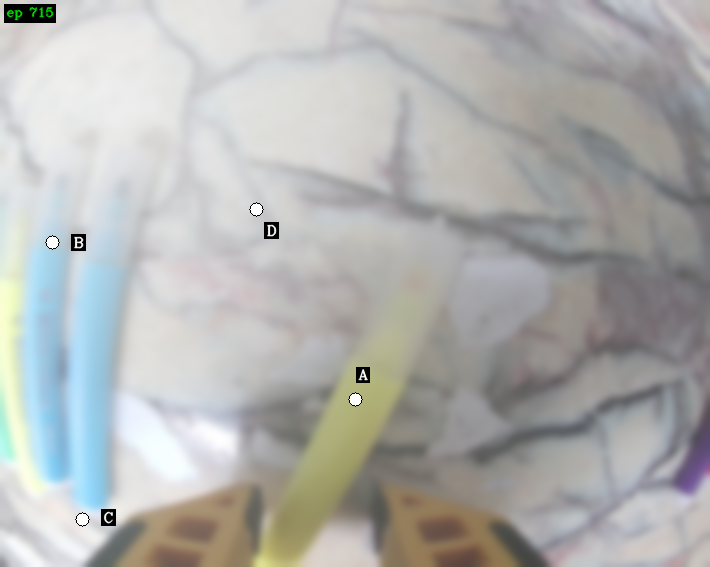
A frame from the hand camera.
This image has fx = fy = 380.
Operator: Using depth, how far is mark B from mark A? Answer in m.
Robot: 0.106
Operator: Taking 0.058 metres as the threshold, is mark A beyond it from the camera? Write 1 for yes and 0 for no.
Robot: 1
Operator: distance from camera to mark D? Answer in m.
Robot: 0.098
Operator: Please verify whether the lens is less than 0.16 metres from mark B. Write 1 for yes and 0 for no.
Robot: 1
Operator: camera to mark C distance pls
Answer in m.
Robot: 0.114
